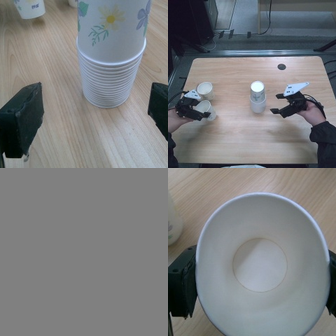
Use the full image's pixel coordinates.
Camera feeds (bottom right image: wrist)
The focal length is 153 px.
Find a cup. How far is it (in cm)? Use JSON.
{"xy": [262, 262], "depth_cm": 13.0}
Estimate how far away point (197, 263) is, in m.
0.082
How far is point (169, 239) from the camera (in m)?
0.165
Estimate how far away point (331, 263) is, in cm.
7.9
